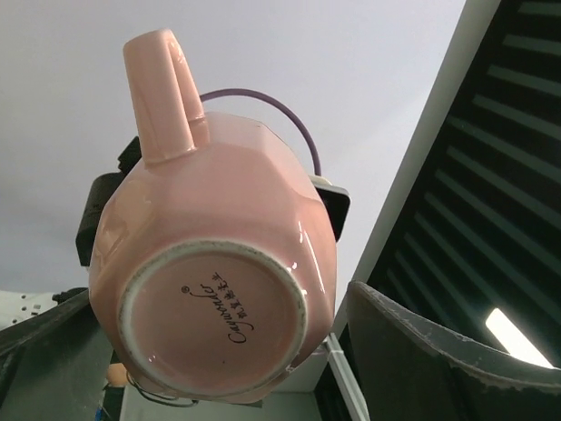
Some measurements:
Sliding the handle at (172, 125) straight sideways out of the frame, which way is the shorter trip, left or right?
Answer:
left
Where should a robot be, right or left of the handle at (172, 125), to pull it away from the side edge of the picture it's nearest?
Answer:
right
